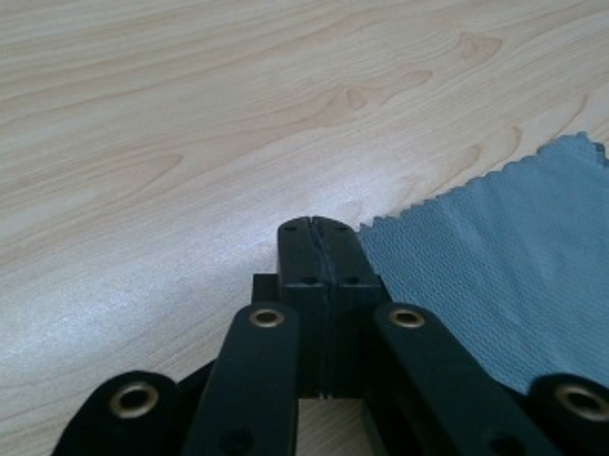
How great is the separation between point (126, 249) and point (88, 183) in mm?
40

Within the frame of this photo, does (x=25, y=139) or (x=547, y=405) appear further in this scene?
(x=25, y=139)

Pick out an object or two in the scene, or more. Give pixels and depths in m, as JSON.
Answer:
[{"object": "cloth", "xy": [533, 276], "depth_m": 0.210}]

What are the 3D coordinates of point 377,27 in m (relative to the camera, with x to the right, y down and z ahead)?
(0.047, -0.131, 0.273)

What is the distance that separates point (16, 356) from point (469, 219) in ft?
0.697

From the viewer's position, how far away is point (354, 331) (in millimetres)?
85

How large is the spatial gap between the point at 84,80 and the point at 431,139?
19.2 cm

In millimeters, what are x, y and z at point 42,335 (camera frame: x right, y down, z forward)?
(-103, 42, 153)

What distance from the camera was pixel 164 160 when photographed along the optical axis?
0.199 m

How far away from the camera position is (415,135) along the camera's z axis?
0.237m

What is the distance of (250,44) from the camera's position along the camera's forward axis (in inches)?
9.65

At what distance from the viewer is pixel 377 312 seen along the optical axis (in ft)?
0.253

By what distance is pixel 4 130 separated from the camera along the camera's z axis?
0.620 feet

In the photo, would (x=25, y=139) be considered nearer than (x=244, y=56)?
Yes

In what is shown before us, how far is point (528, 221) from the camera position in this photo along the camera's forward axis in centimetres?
22.5

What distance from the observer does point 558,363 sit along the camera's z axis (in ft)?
0.629

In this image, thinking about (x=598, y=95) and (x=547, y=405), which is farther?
(x=598, y=95)

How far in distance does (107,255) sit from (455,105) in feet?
0.692
